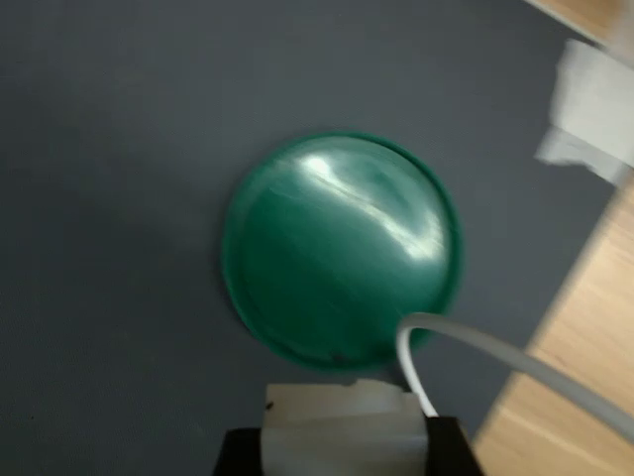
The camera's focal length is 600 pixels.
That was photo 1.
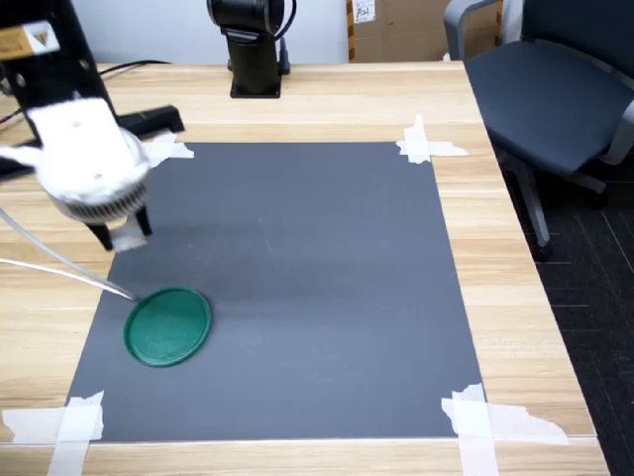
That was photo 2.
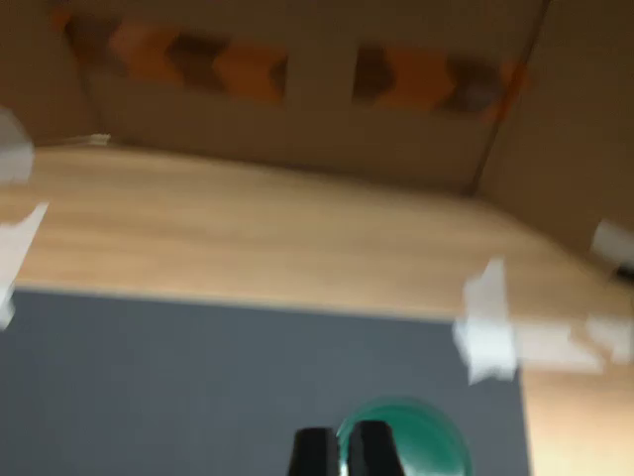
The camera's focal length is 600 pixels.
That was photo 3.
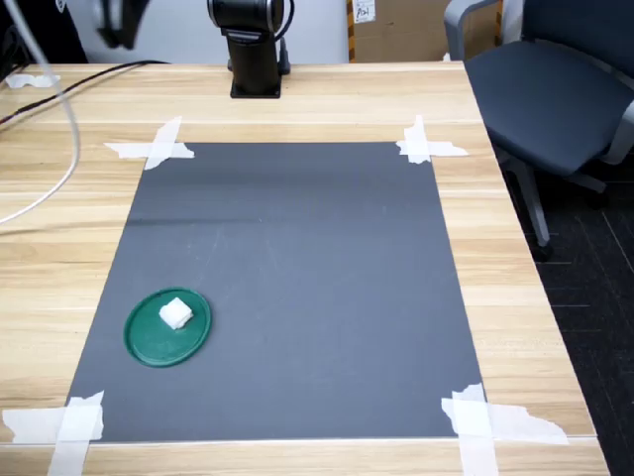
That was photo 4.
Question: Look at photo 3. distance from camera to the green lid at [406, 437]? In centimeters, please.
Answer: 38.7 cm

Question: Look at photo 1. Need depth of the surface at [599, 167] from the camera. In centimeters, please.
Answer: 22.8 cm

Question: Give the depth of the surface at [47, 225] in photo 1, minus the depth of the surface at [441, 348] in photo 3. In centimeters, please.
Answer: -20.4 cm

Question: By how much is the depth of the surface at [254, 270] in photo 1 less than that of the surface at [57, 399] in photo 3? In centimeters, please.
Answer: 18.0 cm

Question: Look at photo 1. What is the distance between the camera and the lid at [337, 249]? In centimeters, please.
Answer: 22.3 cm

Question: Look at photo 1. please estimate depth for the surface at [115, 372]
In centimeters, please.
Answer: 22.8 cm

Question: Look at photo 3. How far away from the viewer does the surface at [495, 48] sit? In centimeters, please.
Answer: 38.3 cm

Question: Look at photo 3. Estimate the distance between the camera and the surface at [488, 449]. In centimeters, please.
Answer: 38.5 cm

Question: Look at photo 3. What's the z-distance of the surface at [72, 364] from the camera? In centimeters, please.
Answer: 41.5 cm

